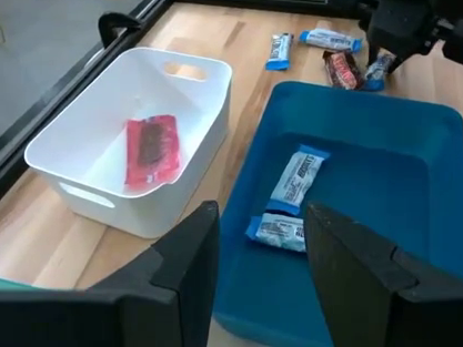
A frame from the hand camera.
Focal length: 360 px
For the fingertips to be even with the blue tray at <426, 139>, the arm must advance 26.1 centimetres.
With respect to the fingers, the blue tray at <426, 139> is located on the right.
